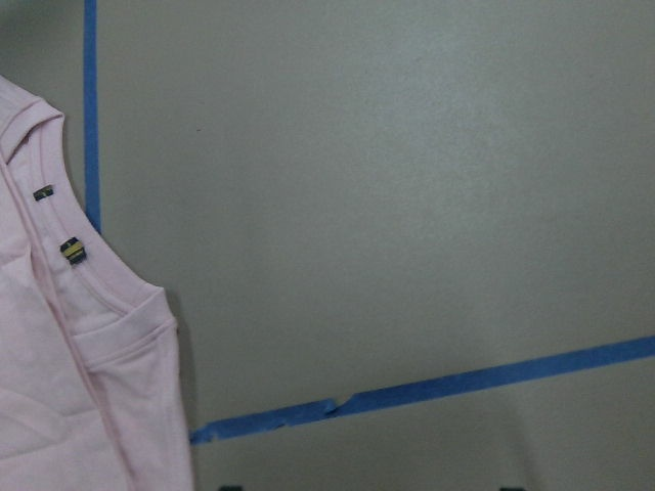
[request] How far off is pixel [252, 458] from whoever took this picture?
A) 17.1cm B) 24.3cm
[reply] B)
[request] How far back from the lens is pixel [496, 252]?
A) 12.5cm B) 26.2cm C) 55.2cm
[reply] B)
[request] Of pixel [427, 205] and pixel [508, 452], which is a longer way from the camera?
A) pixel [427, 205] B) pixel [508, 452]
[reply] A)
